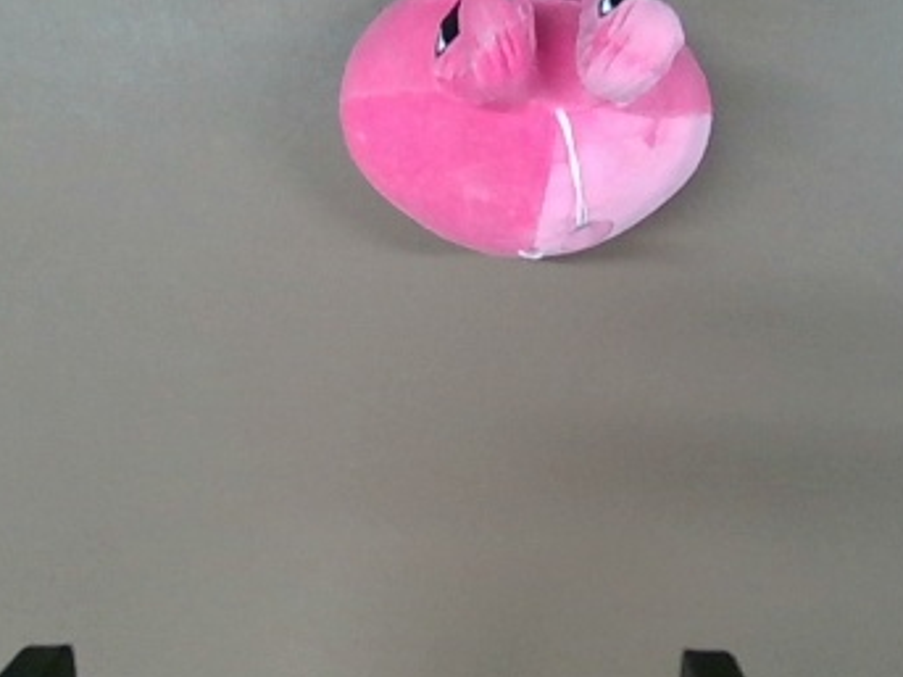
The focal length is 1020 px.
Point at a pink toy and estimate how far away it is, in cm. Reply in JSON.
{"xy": [525, 104], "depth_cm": 46.2}
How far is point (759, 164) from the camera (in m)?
0.606
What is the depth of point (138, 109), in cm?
61.4
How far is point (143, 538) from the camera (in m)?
0.664
